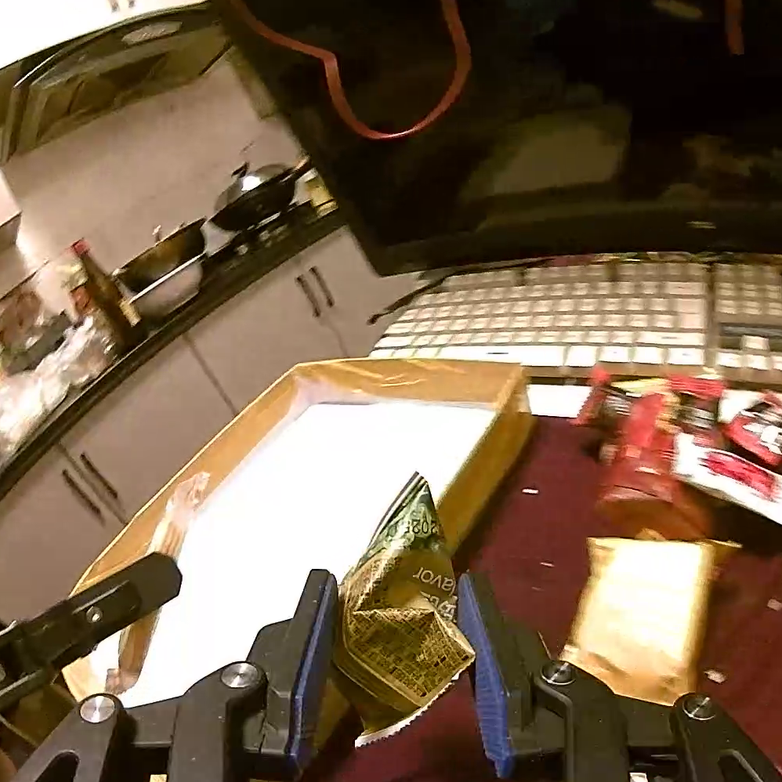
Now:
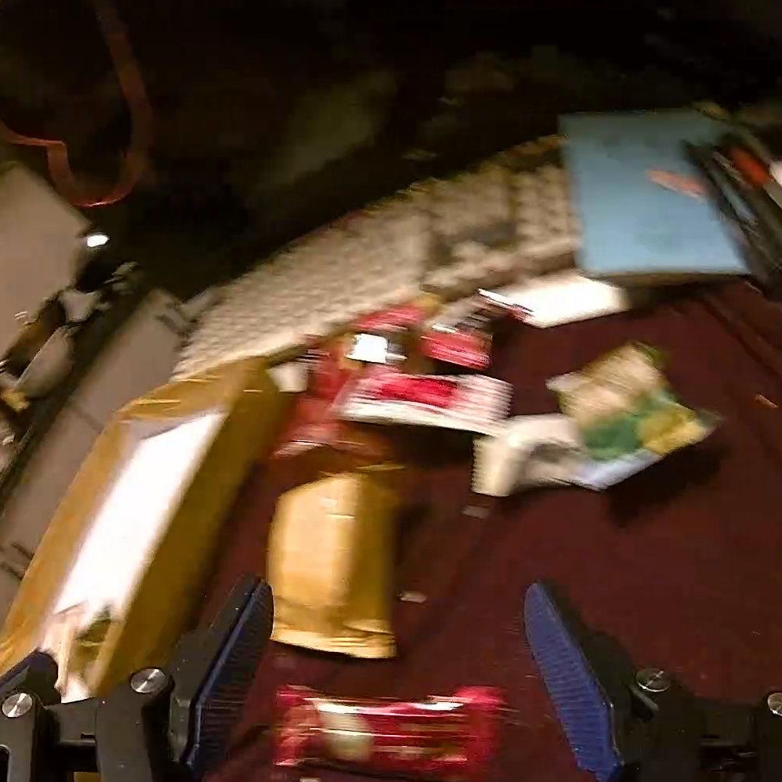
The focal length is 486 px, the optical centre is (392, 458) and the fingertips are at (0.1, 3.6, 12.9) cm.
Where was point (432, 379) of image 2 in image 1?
[755, 467]
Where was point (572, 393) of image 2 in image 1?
out of view
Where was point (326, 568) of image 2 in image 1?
[668, 634]
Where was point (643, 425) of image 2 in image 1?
out of view
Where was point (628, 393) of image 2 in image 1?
out of view
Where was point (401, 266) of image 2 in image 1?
[688, 334]
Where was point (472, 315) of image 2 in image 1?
[767, 412]
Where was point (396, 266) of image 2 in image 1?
[681, 332]
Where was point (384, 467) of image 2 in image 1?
[727, 543]
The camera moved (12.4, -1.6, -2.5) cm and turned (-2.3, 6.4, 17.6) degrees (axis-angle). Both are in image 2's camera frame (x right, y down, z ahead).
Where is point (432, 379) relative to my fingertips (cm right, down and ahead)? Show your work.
Same point in image 1: (755, 467)
Lens distortion: too large to triangulate
Estimated depth ≈ 22.4 cm
Right of the camera = (x - centre x) * depth / focal length = (432 - 392) * 22.4 / 486 = 1.8 cm
Down from the camera = (y - centre y) * depth / focal length = (379 - 458) * 22.4 / 486 = -3.6 cm
Offset = (right, down, depth) - fingertips = (1.8, -3.6, 22.4) - (0.1, 3.6, 12.9) = (1.7, -7.2, 9.5) cm
Between the fingers? no
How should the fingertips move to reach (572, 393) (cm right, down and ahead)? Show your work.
Same point in image 1: out of view, so can't triangulate
Estimated depth ≈ 18.4 cm
Right of the camera ≈ 7.2 cm
Down from the camera ≈ -2.6 cm
Offset = (right, down, depth) - fingertips = (7.2, -2.6, 18.4) - (0.1, 3.6, 12.9) = (7.1, -6.2, 5.5) cm
Between the fingers? no
